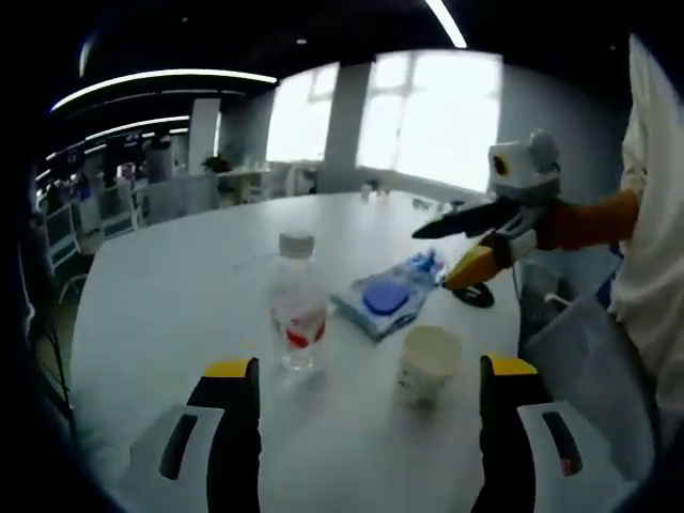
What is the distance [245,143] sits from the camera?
4231 mm

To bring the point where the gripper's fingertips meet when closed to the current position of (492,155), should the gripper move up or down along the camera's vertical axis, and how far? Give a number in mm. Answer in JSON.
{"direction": "up", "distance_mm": 168}

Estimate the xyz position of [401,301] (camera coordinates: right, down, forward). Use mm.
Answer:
(70, 71, 412)

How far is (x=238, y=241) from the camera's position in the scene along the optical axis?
59.0 centimetres

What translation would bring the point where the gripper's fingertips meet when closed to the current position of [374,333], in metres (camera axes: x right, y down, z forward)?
(0.019, 0.055, 0.205)

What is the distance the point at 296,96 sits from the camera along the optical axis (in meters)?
3.119

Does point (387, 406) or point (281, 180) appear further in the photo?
point (281, 180)

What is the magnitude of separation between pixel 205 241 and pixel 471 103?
2.692 m

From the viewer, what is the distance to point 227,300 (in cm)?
35.2

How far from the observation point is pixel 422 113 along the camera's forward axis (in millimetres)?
2195

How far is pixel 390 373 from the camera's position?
0.901 feet

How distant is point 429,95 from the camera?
2058 millimetres

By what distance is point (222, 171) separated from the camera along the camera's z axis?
107.25 inches

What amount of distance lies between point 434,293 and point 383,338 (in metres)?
0.194

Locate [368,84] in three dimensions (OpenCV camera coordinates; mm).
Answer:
(61, -2444, 2401)

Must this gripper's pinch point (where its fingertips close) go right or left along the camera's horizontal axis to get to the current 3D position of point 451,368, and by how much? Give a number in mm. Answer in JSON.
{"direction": "right", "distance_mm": 88}

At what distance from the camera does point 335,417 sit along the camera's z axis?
20.7 centimetres

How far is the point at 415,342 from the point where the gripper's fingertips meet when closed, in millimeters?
118

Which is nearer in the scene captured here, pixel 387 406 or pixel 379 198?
pixel 387 406

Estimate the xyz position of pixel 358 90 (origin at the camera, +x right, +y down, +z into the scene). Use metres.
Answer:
(-0.072, -2.429, 2.506)

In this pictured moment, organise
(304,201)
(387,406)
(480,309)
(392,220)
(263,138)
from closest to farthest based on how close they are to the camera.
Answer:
1. (387,406)
2. (480,309)
3. (392,220)
4. (304,201)
5. (263,138)

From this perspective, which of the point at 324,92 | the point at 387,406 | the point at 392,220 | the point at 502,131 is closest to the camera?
the point at 387,406

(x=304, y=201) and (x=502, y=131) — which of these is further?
(x=502, y=131)

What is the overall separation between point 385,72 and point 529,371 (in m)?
3.372

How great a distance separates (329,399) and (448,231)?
251mm

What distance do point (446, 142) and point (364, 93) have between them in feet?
4.484

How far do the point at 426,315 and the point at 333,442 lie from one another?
0.281 m
